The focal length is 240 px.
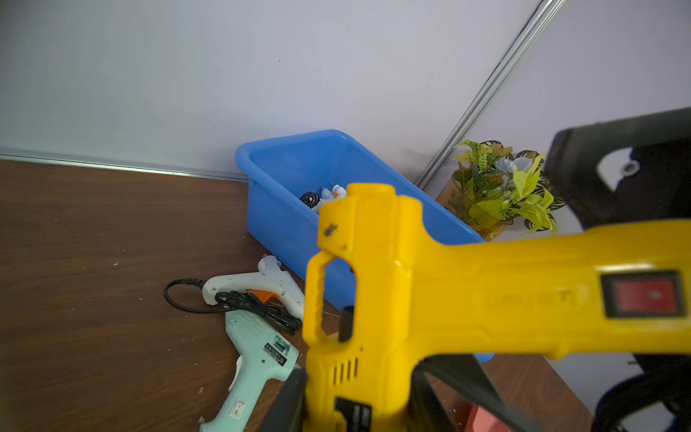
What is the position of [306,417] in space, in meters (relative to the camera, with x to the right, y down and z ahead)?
(-0.012, 0.054, 0.076)

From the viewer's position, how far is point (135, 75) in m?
0.322

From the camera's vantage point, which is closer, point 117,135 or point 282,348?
point 282,348

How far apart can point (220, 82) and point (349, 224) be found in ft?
1.351

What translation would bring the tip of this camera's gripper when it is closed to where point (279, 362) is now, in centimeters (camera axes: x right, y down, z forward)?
(-7.0, 7.6, 16.0)

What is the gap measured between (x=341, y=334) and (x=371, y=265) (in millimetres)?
26

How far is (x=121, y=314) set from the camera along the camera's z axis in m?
0.247

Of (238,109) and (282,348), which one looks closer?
(282,348)

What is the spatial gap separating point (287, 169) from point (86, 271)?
0.273 meters

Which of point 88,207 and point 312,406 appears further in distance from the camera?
point 88,207

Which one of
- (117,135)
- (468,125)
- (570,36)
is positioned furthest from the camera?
(468,125)

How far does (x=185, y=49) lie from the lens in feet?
1.065

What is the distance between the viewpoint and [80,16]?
0.885 feet

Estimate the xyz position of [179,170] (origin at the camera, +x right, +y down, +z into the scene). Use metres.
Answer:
(-0.286, -0.101, 0.417)

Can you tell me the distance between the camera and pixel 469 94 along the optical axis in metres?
0.620

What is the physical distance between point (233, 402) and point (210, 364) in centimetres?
5.5

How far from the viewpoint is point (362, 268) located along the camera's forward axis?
0.228 ft

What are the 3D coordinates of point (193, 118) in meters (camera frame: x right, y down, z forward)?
(-0.243, -0.172, 0.385)

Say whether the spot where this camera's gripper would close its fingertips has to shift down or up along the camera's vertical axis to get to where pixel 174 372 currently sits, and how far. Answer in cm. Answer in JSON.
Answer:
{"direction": "down", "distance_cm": 7.6}

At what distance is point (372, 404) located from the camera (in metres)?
0.066

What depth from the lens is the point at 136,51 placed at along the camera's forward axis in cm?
30.7

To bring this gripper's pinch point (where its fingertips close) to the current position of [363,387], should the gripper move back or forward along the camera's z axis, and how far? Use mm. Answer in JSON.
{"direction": "back", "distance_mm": 28}

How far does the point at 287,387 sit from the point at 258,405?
0.709ft

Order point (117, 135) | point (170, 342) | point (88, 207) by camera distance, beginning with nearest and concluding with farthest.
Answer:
point (170, 342)
point (88, 207)
point (117, 135)

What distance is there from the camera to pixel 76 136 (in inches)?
13.33

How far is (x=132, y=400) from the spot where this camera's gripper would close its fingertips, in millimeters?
234

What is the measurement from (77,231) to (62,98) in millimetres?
168
